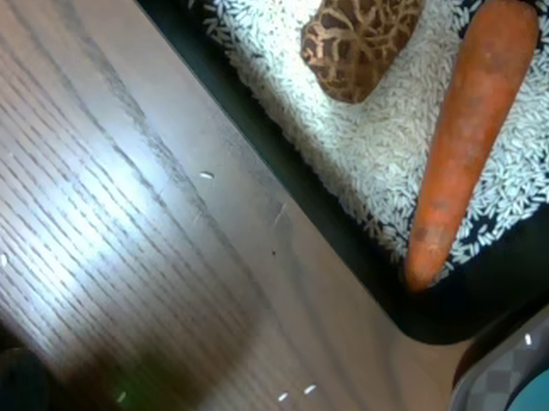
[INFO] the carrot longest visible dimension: 5.1 inches
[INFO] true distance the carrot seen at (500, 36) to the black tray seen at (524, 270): 4.3 inches
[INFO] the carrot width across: 0.9 inches
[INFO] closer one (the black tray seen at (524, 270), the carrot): the carrot
